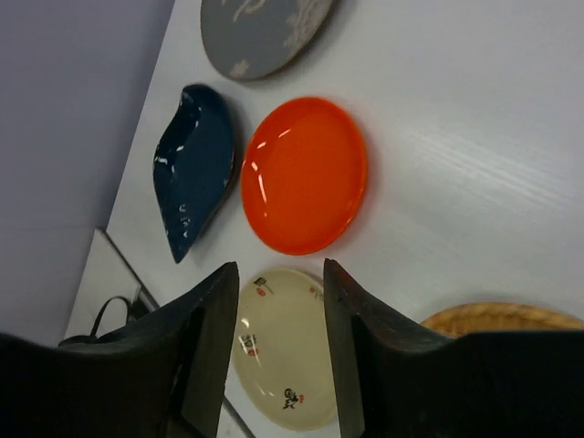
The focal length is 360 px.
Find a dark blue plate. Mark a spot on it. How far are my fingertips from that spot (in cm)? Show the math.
Where the fingertips would meet: at (281, 268), depth ~ 14.9 cm
Dark blue plate: at (193, 164), depth ~ 45.3 cm
Ahead = object depth - fingertip depth = 45.3 - 14.9 = 30.4 cm
Right of the fingertips ~ -12.0 cm
Down from the fingertips ~ -9.1 cm
Straight-line distance = sqrt(ahead**2 + right**2 + down**2) = sqrt(30.4**2 + (-12.0)**2 + (-9.1)**2) = 33.9 cm
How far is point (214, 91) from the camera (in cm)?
43.7
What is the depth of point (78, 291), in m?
0.679
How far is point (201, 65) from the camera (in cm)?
48.2
